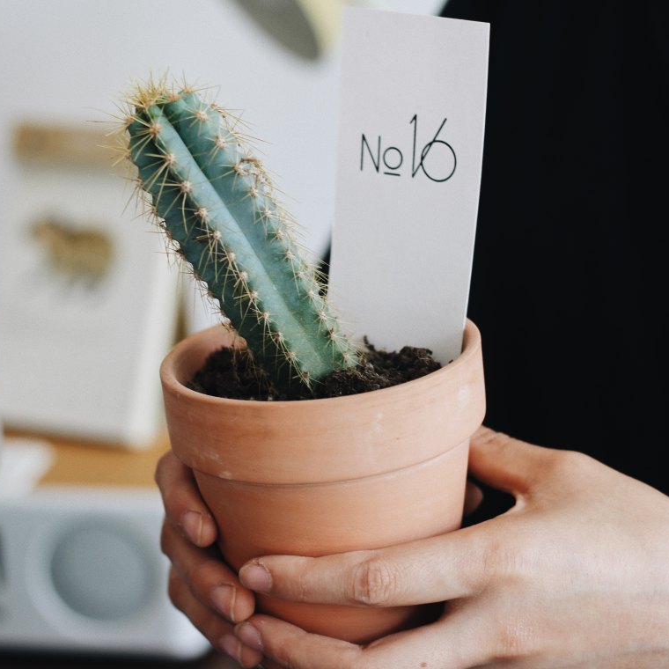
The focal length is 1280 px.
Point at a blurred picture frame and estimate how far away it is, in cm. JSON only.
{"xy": [79, 293], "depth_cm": 90.5}
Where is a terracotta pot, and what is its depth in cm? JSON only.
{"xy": [329, 468], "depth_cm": 35.5}
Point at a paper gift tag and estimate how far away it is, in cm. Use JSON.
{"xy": [408, 177], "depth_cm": 37.5}
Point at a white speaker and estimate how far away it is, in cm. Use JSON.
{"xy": [63, 582], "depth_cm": 87.2}
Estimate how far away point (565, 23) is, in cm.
47.3
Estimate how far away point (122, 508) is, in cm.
81.6
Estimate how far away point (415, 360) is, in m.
0.38
